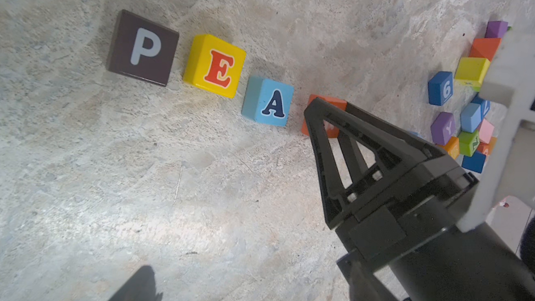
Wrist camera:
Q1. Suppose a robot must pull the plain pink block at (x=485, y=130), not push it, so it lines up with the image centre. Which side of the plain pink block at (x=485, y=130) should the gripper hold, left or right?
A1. Left

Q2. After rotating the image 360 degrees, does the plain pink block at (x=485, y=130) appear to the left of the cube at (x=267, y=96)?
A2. No

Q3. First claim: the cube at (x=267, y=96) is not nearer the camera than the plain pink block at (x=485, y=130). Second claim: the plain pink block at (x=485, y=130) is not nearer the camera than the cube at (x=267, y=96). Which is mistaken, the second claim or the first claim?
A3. The first claim

